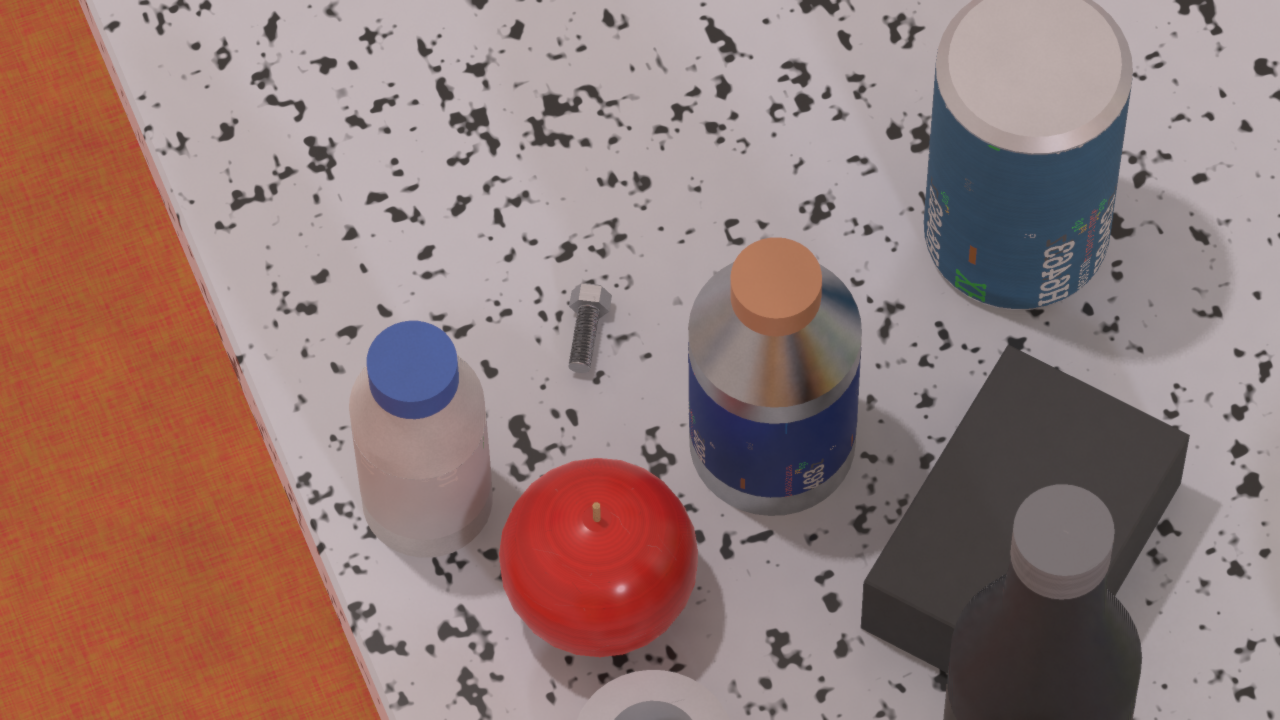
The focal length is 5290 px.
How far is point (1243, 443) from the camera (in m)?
1.84
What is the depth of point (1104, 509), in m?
1.57
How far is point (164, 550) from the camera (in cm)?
268.7
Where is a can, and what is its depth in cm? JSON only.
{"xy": [1025, 148], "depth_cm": 175.7}
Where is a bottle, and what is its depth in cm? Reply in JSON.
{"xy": [421, 442], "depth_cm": 175.2}
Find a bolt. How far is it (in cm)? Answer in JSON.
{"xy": [586, 323], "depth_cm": 185.3}
